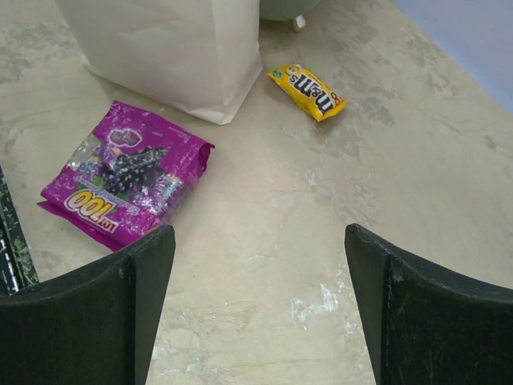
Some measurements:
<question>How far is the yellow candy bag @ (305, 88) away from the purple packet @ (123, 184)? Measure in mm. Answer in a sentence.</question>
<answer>It comes to 282mm.</answer>
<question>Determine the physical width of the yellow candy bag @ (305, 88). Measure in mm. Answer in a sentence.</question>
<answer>I'd say 48mm.</answer>
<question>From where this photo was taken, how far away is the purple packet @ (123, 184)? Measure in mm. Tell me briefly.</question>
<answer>359mm.</answer>
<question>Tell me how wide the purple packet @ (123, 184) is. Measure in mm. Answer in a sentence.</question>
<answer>My estimate is 145mm.</answer>
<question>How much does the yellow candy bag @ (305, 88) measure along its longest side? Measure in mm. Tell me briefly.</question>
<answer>Looks like 110mm.</answer>
